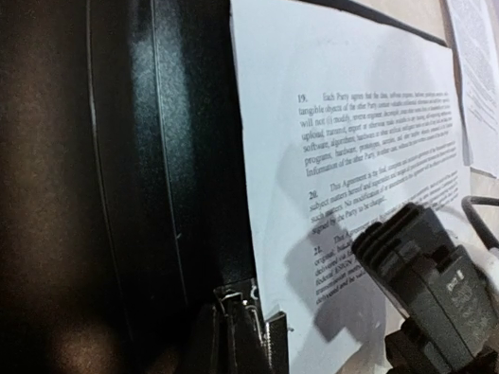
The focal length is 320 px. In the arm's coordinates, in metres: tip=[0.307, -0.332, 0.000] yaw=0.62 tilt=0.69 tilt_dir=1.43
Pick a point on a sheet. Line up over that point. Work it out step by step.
Sheet: at (352, 132)
Going straight down, the gripper lands at: (224, 318)
Gap right in the image ~ 0.065 m
Gap up in the image ~ 0.063 m
Image right, in the arm's axes = (cos(yaw), sin(yaw)) = (cos(0.62), sin(0.62)) = (0.814, 0.581)
Image up, in the arm's axes = (-sin(yaw), cos(yaw)) = (-0.581, 0.814)
Move = gap right * image right + gap up * image up = 0.065 * (0.814, 0.581) + 0.063 * (-0.581, 0.814) = (0.016, 0.089) m
Target = tip + move = (0.307, -0.332) + (0.016, 0.089) = (0.323, -0.243) m
Distance to move = sqrt(0.016**2 + 0.089**2) = 0.090 m
Lined up before moving (within 0.02 m)? 0.090 >= 0.02, so no
